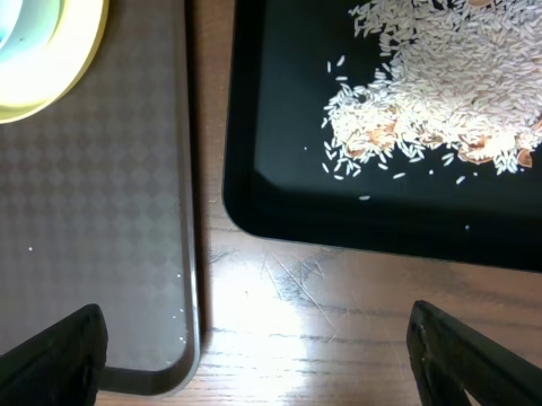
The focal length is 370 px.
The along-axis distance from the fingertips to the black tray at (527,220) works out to 0.125 meters.
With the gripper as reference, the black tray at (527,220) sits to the right.
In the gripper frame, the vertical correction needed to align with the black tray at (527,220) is 0.031 meters down.
